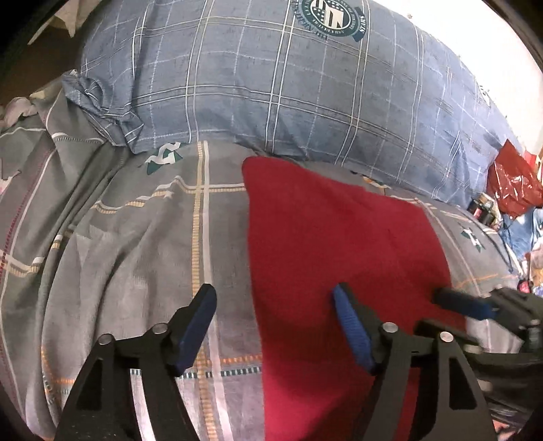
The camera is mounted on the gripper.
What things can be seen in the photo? A red garment on a grey patterned sheet, a blue plaid pillow, black gripper fingers, and a red item at the right edge.
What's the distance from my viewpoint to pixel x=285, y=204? 7 inches
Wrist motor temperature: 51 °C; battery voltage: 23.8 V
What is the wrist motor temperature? 51 °C
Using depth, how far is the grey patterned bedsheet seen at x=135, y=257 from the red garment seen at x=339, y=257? 7 inches
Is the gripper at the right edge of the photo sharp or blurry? Partly blurry
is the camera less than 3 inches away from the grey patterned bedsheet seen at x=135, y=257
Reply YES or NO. NO
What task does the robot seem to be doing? Handling or folding a red garment
